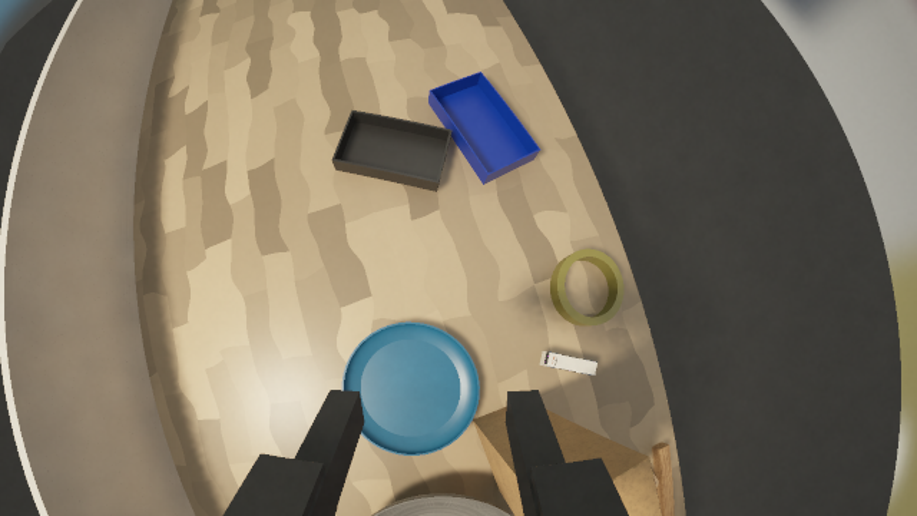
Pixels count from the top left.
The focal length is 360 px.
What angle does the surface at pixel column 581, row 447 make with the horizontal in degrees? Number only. 90
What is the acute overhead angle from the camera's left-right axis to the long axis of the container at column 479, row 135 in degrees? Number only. 59
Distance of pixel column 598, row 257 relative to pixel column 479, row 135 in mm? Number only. 227
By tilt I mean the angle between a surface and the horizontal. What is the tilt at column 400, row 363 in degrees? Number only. 0
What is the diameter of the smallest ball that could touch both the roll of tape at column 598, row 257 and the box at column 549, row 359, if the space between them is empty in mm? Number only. 41
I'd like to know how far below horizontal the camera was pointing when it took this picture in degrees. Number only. 75
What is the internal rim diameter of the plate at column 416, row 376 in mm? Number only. 150
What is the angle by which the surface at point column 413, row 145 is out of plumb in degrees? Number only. 90
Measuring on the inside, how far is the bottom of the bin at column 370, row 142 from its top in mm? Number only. 25
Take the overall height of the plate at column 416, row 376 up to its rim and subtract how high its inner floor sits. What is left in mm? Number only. 15
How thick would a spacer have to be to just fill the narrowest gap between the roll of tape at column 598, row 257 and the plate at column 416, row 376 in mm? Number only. 124
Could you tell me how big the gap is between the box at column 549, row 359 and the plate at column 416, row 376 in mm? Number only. 79
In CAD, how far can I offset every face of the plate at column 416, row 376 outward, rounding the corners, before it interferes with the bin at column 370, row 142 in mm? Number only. 165
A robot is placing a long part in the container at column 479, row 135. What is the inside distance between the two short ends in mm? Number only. 144
